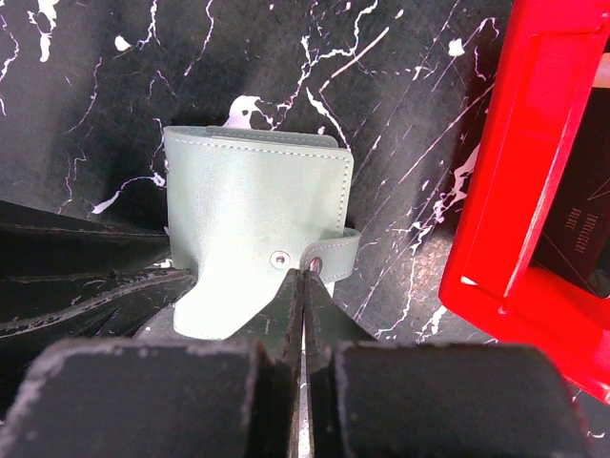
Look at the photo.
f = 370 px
Query: does point x=223, y=361 exceed 2 inches in distance from the camera
(Y/N)
Result: N.
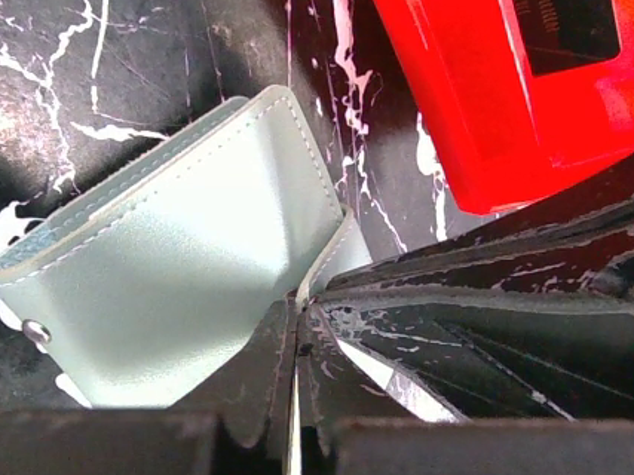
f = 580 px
Query: does point x=141, y=187 exceed 3 inches in distance from the camera
(Y/N)
Result: Y.
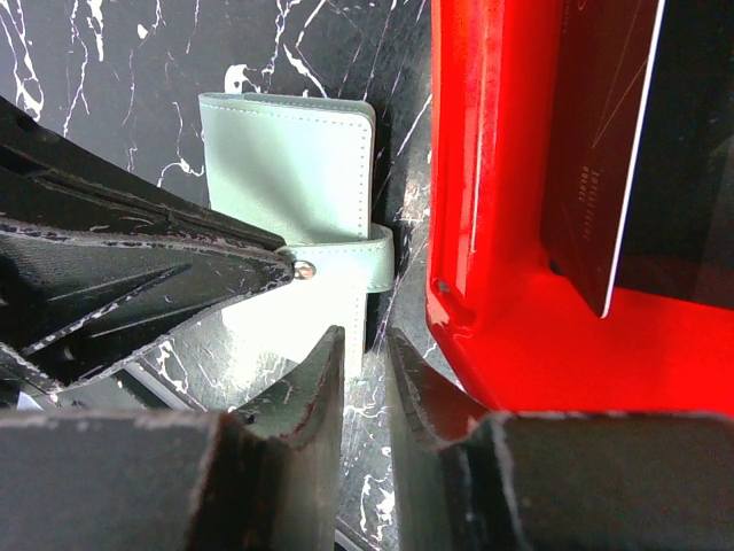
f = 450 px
Query: does point x=314, y=497 exceed 2 inches in distance from the camera
(Y/N)
Result: Y.
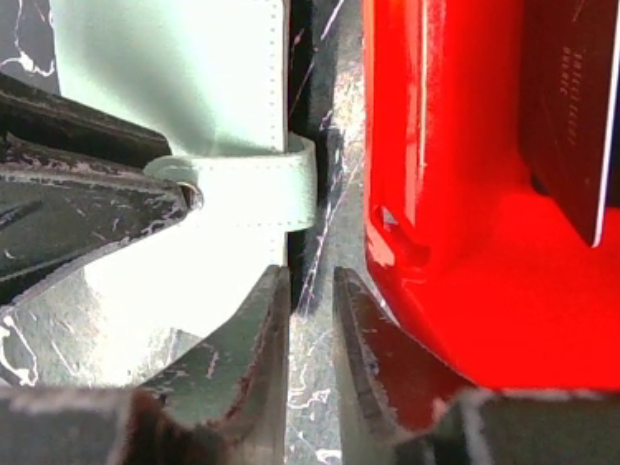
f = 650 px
Query: does point x=323, y=35 exceed 10 inches in distance from the camera
(Y/N)
Result: N.
